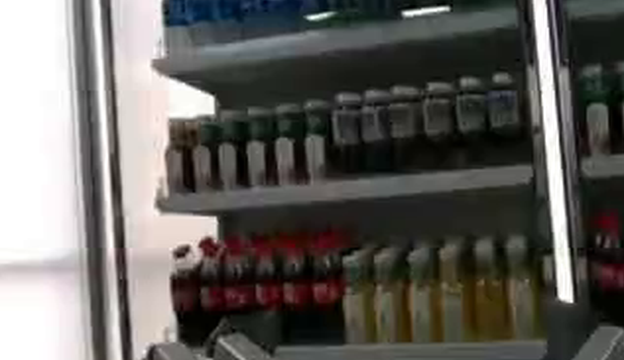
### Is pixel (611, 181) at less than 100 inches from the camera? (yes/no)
Yes.

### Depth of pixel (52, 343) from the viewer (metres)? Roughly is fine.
That's 2.54 metres.

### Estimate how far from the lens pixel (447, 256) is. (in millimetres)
The depth is 1382 millimetres.

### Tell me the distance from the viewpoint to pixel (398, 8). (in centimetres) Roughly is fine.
That's 152 centimetres.

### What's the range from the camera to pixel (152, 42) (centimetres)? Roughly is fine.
Depth: 240 centimetres.

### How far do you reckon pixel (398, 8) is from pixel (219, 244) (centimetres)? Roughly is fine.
They're about 73 centimetres apart.

